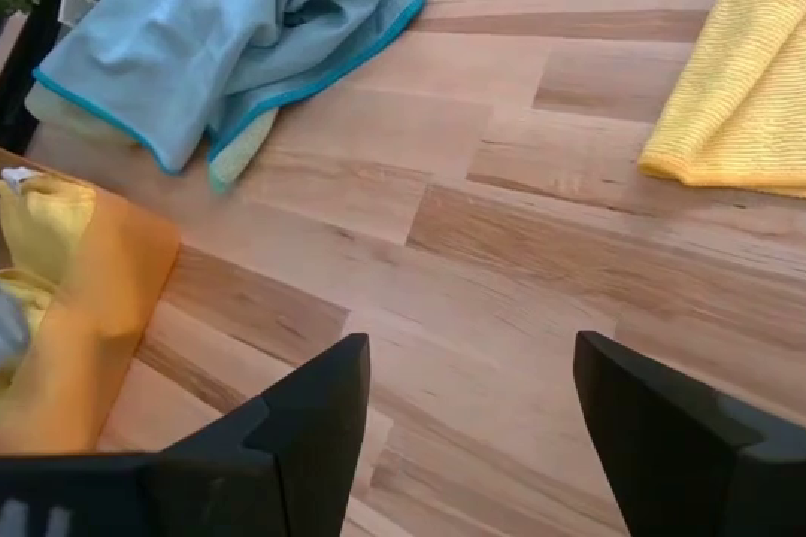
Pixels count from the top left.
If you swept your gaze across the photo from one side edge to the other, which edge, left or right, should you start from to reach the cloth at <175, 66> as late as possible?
right

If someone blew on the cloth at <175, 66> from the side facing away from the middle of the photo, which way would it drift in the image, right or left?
right

